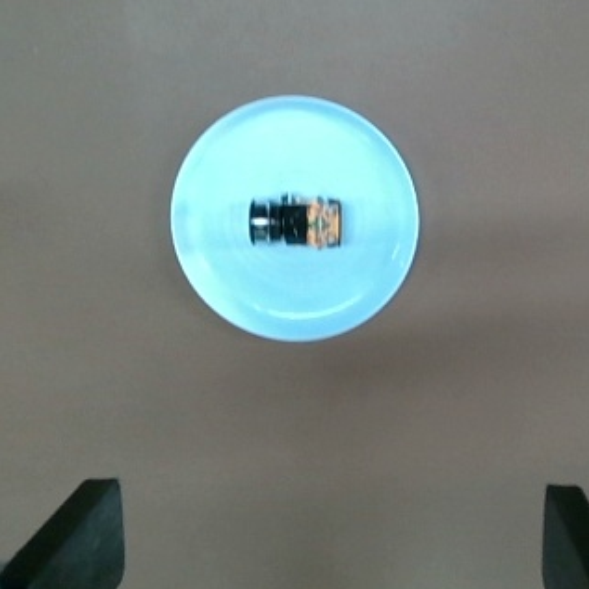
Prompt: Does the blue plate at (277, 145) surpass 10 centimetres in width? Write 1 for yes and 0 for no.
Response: 1

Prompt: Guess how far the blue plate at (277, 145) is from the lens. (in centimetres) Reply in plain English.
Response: The camera is separated from the blue plate at (277, 145) by 54.2 centimetres.

